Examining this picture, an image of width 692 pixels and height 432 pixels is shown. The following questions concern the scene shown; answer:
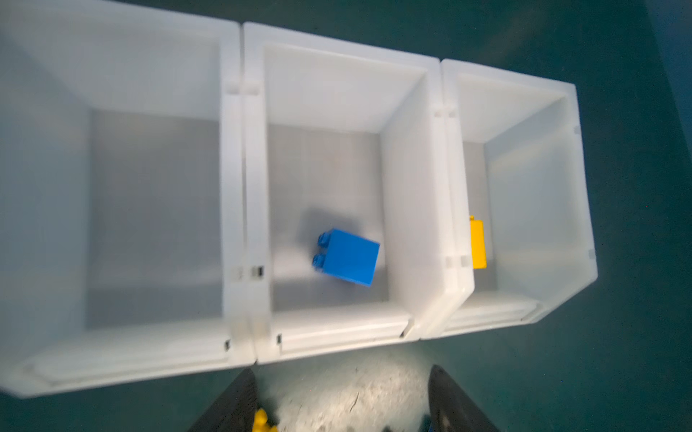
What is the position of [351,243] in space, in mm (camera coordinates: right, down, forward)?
(6, 13, 176)

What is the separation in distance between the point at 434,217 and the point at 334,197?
0.289 ft

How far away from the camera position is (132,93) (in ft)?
0.51

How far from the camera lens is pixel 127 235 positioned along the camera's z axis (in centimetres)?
16.8

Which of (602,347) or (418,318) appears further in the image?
(602,347)

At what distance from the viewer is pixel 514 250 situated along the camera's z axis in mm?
223

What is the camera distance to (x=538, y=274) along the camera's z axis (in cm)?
20.3

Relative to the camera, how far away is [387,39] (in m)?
0.23

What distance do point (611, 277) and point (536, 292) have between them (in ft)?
0.54

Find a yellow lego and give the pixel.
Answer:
(477, 243)

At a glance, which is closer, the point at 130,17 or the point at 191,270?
the point at 130,17

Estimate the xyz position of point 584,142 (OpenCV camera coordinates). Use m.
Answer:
(0.286, -0.091, 0.286)

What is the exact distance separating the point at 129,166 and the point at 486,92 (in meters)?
0.26

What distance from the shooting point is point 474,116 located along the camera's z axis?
203 millimetres

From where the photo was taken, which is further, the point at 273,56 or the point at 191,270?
the point at 191,270

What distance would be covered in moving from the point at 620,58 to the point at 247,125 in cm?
47.5

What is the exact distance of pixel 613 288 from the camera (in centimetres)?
28.0

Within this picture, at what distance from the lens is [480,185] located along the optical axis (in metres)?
0.24
